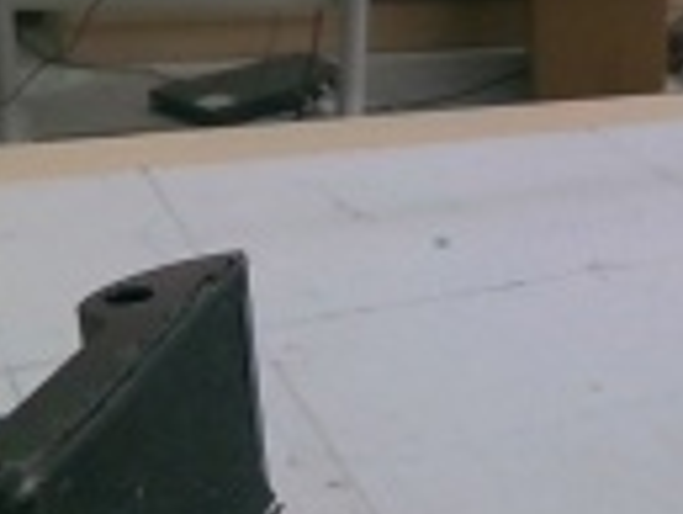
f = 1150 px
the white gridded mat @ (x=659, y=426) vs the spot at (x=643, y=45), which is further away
The spot at (x=643, y=45) sits farther back.
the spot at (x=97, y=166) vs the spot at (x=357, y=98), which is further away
The spot at (x=357, y=98) sits farther back.
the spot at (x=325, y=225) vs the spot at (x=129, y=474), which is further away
The spot at (x=325, y=225) sits farther back.
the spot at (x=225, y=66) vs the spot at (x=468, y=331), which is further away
The spot at (x=225, y=66) sits farther back.
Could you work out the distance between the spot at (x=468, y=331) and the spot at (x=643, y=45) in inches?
I get 87.1 inches.
